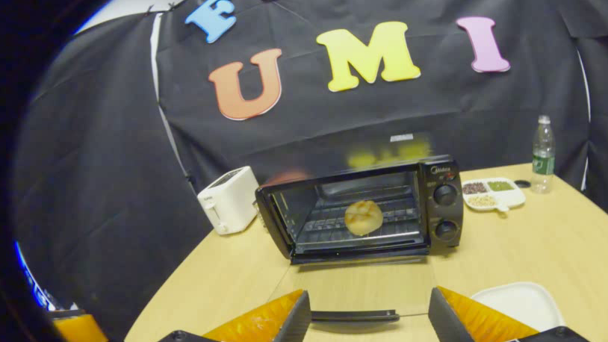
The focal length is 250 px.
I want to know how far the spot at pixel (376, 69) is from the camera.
Around 82.2 cm
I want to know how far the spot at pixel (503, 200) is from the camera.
Around 39.1 cm
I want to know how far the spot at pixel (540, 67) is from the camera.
Around 52.4 cm
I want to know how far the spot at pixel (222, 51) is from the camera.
Around 87.1 cm
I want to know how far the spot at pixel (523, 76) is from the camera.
Around 57.7 cm
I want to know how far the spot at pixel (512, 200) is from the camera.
Around 37.9 cm
